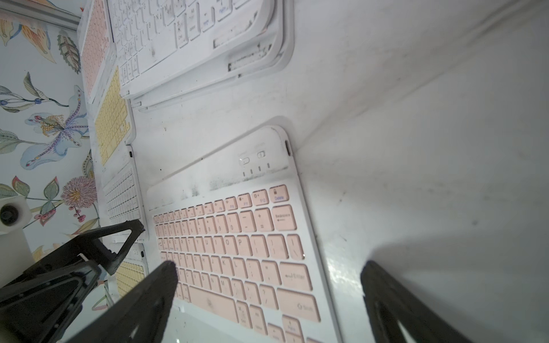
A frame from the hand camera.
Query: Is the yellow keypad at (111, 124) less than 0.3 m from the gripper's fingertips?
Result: no
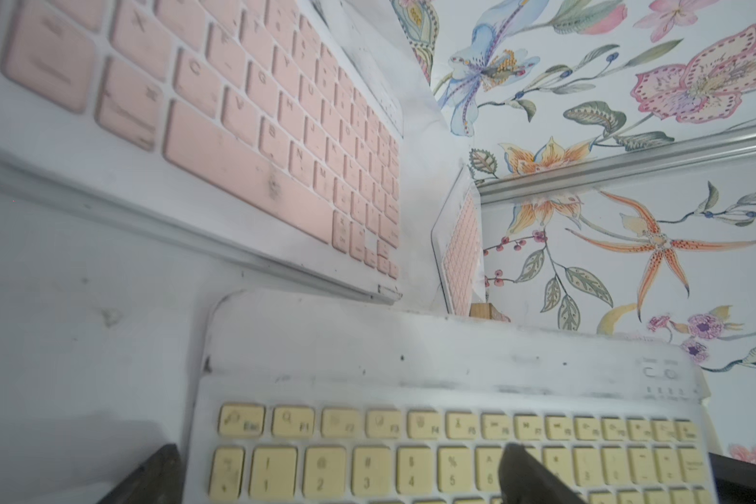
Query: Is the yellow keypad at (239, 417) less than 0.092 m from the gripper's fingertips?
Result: yes
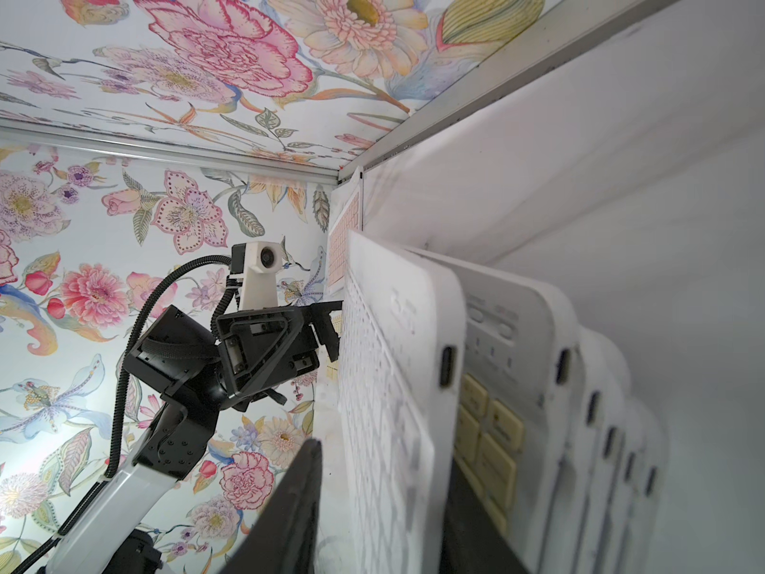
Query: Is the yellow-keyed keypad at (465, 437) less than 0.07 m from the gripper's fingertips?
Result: yes
